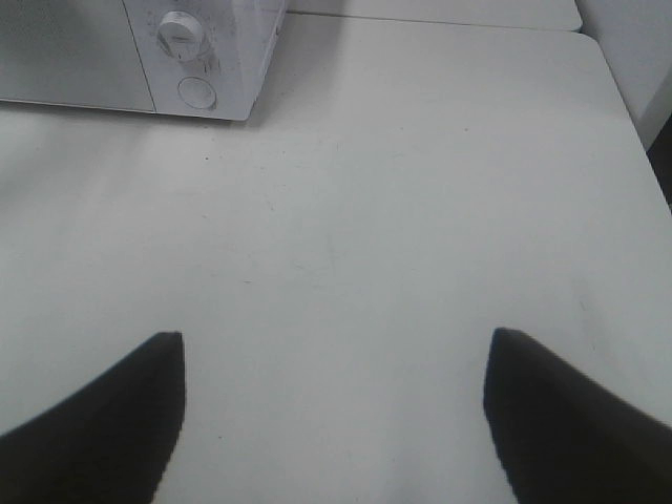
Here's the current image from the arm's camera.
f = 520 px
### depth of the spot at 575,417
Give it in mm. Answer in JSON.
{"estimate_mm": 83}

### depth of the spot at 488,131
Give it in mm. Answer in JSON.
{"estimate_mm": 551}

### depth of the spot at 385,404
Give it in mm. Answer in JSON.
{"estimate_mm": 361}

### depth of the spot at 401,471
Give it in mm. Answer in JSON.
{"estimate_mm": 333}

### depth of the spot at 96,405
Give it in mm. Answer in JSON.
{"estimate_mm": 84}

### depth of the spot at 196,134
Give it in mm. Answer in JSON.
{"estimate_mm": 534}

